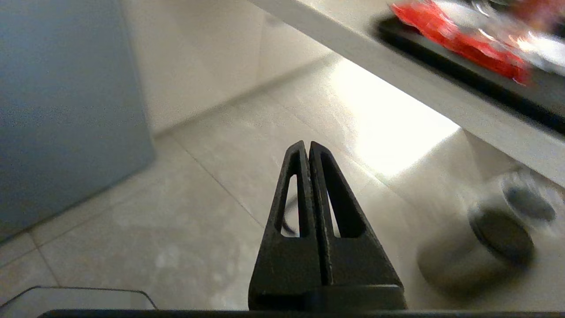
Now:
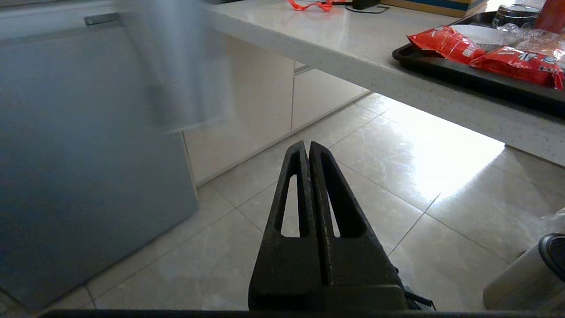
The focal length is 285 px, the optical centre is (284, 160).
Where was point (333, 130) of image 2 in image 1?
[301, 91]
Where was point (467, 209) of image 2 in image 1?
[415, 178]
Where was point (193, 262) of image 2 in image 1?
[150, 212]
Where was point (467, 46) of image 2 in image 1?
[445, 24]
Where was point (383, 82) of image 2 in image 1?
[357, 50]
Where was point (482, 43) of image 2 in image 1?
[459, 23]
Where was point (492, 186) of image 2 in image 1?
[440, 158]
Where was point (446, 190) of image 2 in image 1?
[400, 159]
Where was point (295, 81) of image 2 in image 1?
[264, 34]
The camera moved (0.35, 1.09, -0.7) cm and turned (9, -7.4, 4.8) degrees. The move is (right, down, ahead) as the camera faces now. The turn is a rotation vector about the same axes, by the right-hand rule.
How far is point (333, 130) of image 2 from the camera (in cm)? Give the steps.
In image 1: (301, 91)
Lens distortion: small
With the camera's turn undone = (301, 91) rotated by (-9, 7.4, -4.8) degrees = (334, 134)
Disparity in y = 134 - 130 = 4 px, too small to triangulate
Estimated depth: about 165.8 cm
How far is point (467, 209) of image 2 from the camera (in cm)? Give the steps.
In image 1: (415, 178)
Lens distortion: small
With the camera's turn undone = (415, 178) rotated by (-9, 7.4, -4.8) degrees = (469, 213)
Disparity in y = 213 - 209 = 4 px, too small to triangulate
Estimated depth: about 127.8 cm
